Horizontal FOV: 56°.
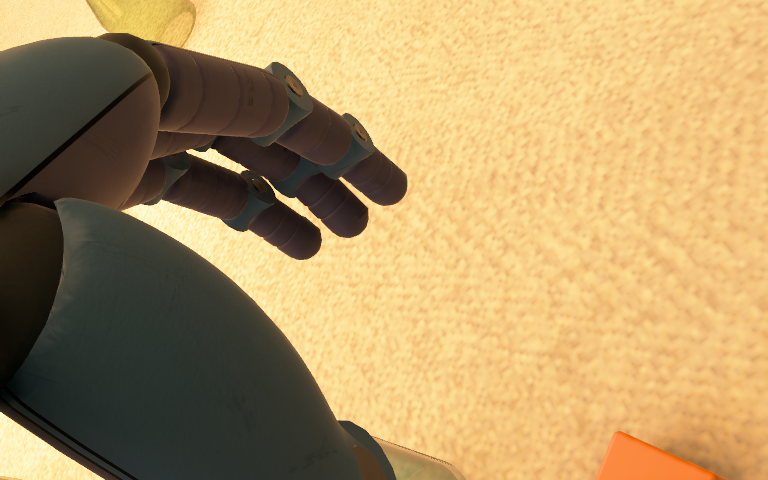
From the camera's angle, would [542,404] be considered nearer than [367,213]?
No

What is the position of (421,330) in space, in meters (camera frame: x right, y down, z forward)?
(0.026, 0.062, 0.495)

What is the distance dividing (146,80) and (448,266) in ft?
1.290

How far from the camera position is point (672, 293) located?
1.298 feet

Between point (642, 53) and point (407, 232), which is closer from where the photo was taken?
point (642, 53)

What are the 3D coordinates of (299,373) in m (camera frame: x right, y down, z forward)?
(-0.012, 0.019, 0.099)

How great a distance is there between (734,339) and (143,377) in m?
0.353

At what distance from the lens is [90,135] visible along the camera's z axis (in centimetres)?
10.0

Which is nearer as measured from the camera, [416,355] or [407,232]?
[416,355]

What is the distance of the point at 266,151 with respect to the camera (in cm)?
20.7

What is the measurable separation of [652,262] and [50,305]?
14.96 inches

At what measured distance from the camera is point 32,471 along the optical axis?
0.742 meters

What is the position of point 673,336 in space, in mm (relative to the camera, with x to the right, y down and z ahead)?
(156, 52, 386)

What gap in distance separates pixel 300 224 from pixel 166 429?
0.476 ft

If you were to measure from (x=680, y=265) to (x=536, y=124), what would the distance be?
0.150 m

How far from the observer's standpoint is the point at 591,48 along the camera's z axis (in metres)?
0.494

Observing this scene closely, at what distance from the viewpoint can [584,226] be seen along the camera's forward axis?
17.54 inches

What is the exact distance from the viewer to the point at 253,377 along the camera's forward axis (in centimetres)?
9.1

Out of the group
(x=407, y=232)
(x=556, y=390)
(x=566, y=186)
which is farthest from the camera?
(x=407, y=232)

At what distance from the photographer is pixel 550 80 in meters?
0.506

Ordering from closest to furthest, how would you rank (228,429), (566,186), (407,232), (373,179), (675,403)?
(228,429)
(373,179)
(675,403)
(566,186)
(407,232)

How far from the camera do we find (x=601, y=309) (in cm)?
41.8

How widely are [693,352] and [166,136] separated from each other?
311mm
